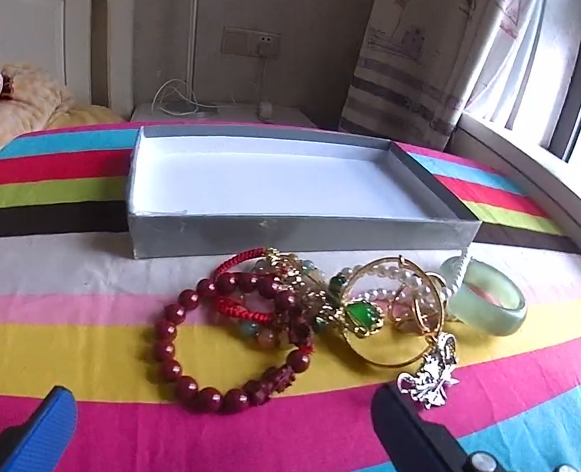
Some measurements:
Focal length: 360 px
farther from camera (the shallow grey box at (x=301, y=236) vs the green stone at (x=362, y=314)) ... shallow grey box
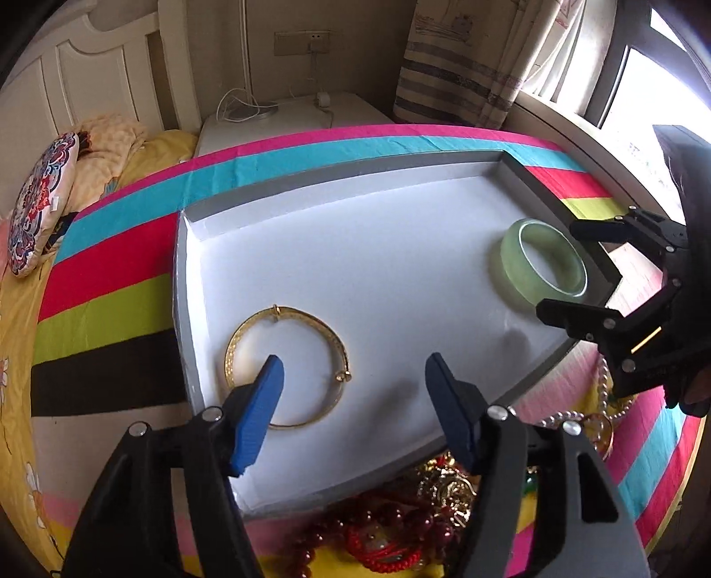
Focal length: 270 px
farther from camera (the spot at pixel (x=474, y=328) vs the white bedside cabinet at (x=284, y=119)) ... white bedside cabinet at (x=284, y=119)
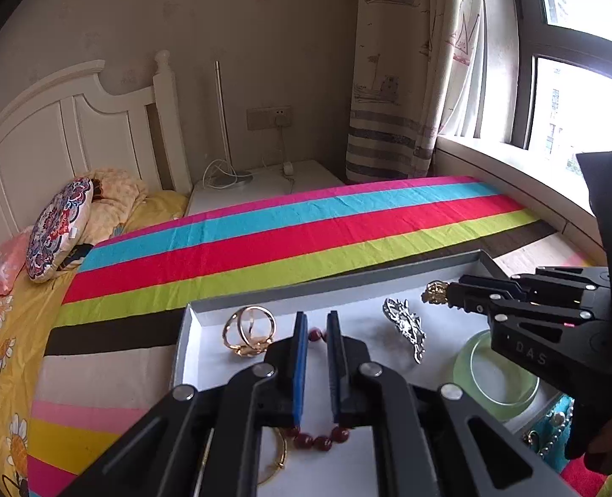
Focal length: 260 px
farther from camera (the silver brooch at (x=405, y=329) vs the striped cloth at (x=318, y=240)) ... striped cloth
